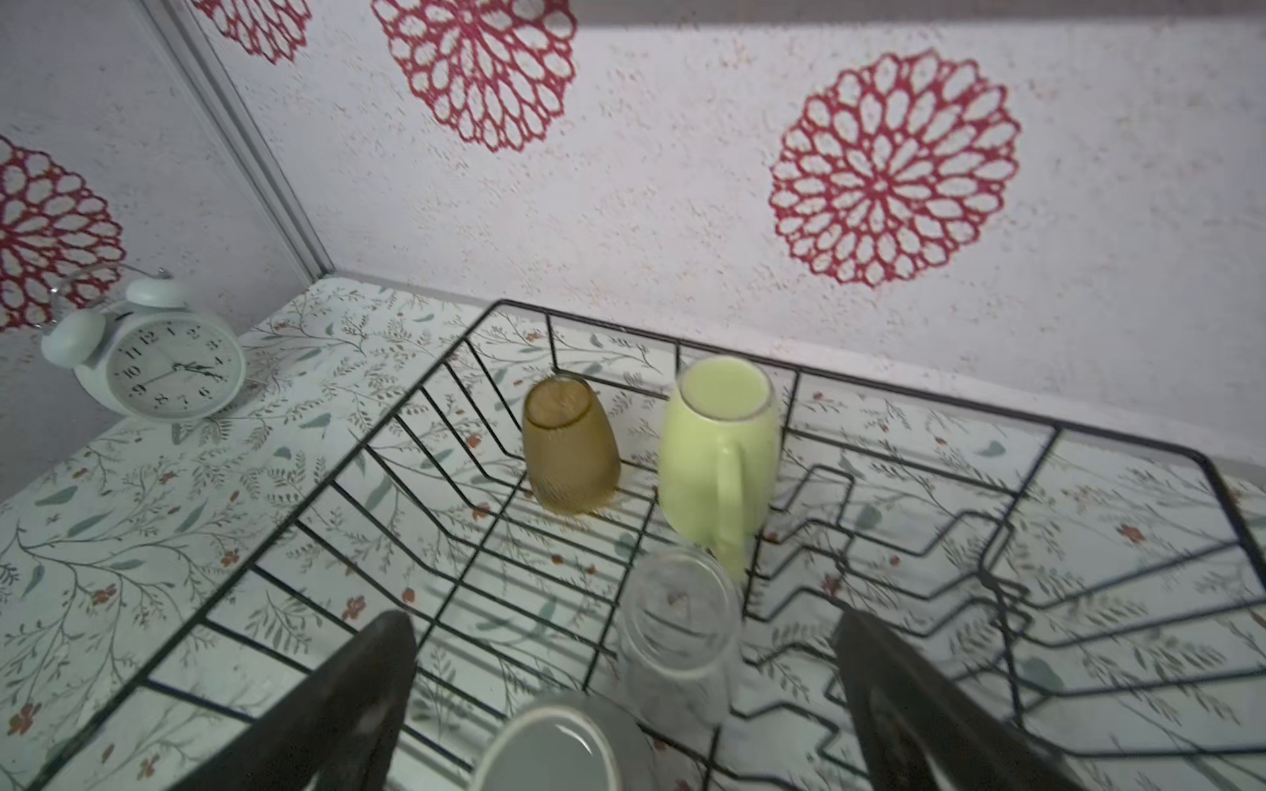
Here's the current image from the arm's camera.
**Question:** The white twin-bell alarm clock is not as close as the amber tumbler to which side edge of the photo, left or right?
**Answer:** Right

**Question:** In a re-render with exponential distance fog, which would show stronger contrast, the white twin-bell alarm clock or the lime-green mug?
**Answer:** The lime-green mug

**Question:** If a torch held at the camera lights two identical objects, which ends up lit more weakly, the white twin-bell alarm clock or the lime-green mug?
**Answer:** The white twin-bell alarm clock

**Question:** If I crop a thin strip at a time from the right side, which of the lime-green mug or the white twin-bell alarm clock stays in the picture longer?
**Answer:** The white twin-bell alarm clock

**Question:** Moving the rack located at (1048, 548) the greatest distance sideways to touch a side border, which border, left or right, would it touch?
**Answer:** Left

